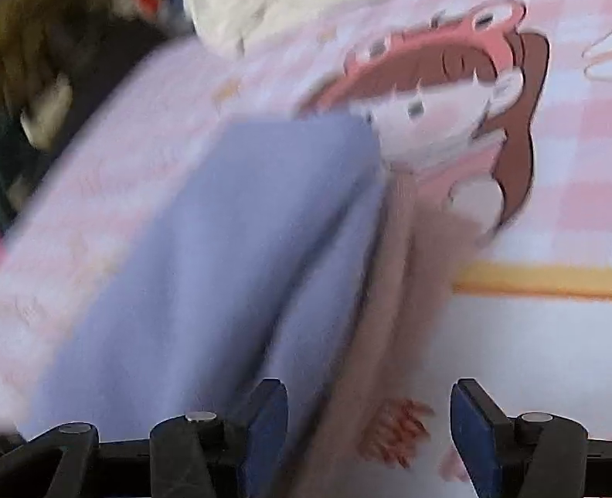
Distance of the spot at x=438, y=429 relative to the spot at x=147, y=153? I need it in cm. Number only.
45.0
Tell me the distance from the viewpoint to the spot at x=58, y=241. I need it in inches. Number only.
23.0
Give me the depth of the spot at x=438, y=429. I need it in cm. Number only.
20.0
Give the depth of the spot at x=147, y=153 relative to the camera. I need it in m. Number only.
0.565
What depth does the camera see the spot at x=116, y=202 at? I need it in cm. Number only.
53.5
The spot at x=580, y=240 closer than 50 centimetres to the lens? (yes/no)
Yes.
